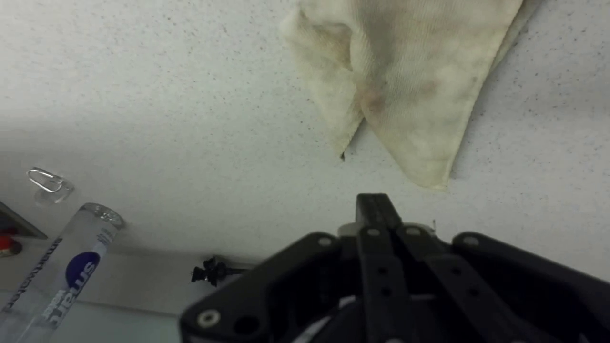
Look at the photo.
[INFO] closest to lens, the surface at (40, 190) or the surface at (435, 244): The surface at (435, 244)
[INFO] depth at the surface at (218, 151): 424 mm
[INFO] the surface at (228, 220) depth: 544 mm
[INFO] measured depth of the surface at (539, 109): 291 mm
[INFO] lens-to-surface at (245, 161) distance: 428 mm
